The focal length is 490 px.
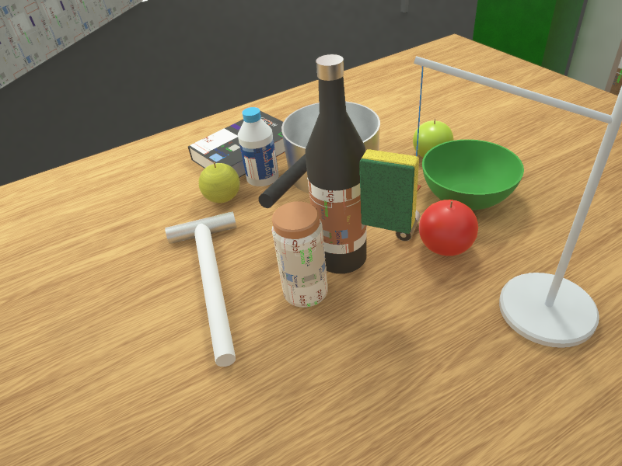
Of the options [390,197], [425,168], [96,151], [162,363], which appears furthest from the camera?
[96,151]

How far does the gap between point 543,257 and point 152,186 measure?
67.7 centimetres

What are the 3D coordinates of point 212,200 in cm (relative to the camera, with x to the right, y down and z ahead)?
(-16.8, -5.5, 84.0)

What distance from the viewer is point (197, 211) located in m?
0.850

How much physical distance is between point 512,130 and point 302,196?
443 millimetres

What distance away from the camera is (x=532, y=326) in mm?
599

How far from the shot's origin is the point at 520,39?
7.414 ft

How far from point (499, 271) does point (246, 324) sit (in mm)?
359

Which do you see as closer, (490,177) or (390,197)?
(390,197)

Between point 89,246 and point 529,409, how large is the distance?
0.681 m

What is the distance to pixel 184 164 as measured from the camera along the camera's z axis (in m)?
0.968

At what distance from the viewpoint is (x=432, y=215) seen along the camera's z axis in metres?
0.686

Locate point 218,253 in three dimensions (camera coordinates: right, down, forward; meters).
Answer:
(-0.145, 0.032, 0.765)

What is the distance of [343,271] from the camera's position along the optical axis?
0.708 meters

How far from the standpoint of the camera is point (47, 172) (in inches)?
38.84

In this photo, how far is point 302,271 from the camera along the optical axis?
2.022ft

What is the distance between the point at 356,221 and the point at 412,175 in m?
0.130

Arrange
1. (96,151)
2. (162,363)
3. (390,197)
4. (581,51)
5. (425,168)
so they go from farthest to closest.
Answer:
(96,151) > (581,51) > (425,168) > (162,363) > (390,197)

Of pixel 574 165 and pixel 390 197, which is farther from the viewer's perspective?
pixel 574 165

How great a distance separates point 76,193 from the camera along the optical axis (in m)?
0.922

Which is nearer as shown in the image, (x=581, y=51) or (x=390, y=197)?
(x=390, y=197)

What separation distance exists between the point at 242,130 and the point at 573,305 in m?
0.564

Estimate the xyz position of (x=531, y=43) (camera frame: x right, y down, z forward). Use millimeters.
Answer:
(995, -855, 2218)
